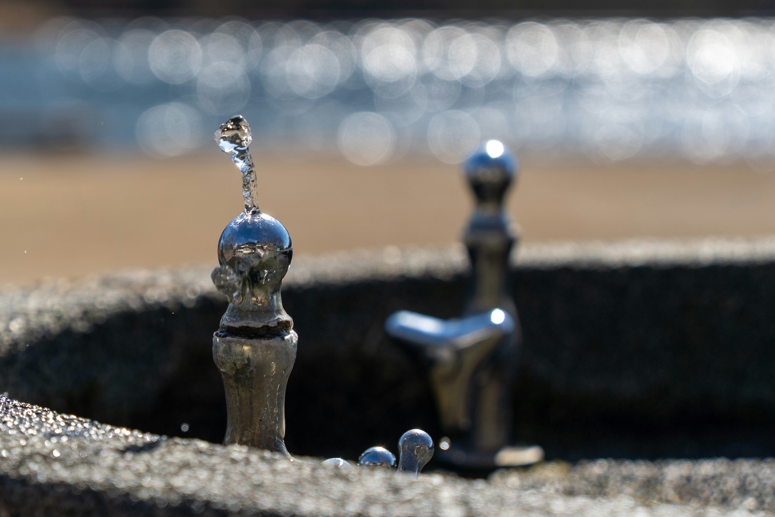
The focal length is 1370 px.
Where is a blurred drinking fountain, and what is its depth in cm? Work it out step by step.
Pixel: (478, 331)
Endpoints: (469, 466), (490, 140)
Apparent size = sqrt((490 - 469)**2 + (466 - 140)**2) = 327 px
True size ~ 15.5 cm
Depth = focal length * true size / apparent size = 1370 * 15.5 / 327 = 64.9 cm
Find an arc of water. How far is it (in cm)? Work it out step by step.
Pixel: (240, 157)
Endpoints: (230, 119), (256, 212)
Apparent size = sqrt((256 - 230)**2 + (212 - 119)**2) = 97 px
True size ~ 3.5 cm
Depth = focal length * true size / apparent size = 1370 * 3.5 / 97 = 49.4 cm
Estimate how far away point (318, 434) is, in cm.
67.4
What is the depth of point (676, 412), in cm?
71.9
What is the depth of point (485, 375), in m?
0.635
